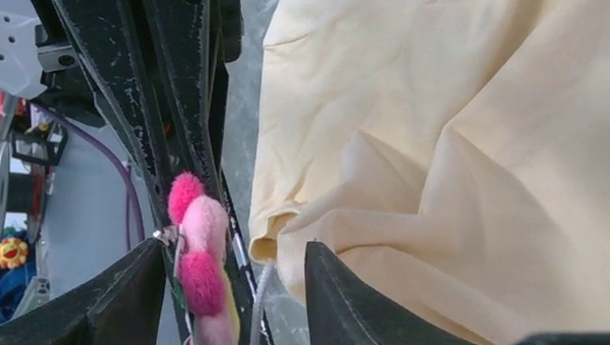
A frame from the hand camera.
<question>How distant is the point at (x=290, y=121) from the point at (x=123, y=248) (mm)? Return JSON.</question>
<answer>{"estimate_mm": 322}</answer>
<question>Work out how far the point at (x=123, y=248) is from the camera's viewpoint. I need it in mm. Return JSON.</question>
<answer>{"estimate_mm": 596}</answer>
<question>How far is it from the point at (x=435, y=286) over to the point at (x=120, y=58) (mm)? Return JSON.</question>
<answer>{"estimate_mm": 164}</answer>
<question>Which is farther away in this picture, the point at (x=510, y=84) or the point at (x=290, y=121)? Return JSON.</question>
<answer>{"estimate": "point at (x=290, y=121)"}</answer>
